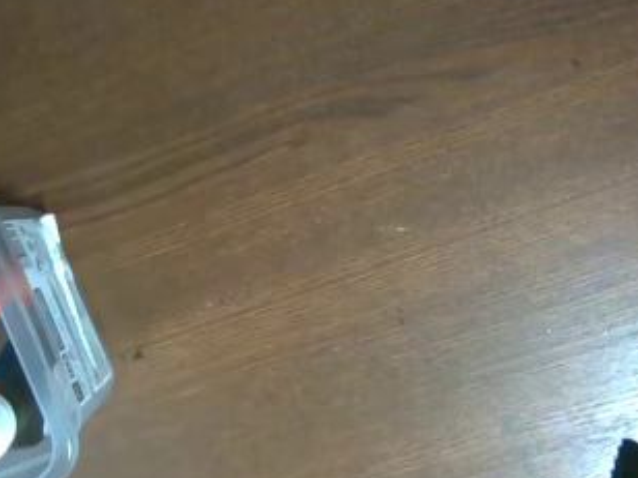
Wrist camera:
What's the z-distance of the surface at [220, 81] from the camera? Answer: approximately 34.5 cm
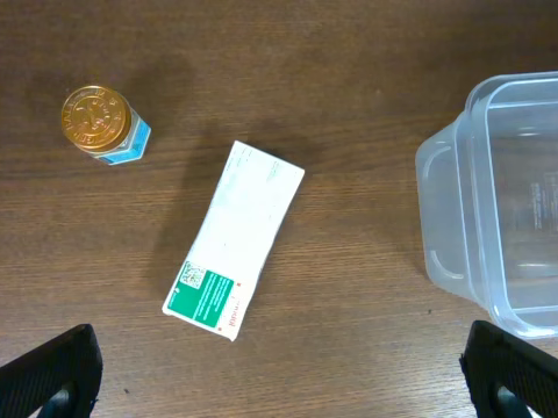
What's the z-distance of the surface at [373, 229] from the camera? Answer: approximately 28.0 cm
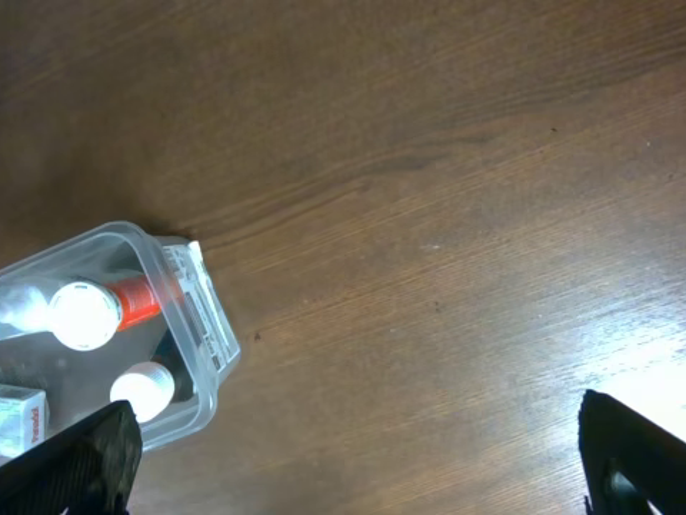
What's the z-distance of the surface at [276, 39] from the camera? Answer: approximately 34.5 cm
